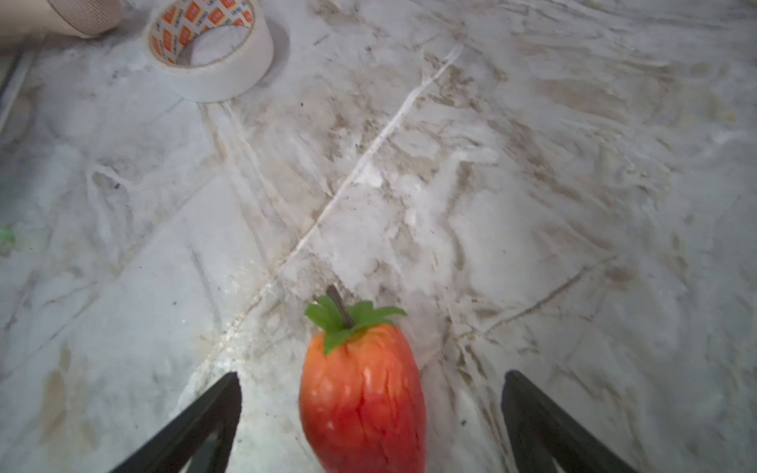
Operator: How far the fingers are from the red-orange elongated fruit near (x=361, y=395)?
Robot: 0.005 m.
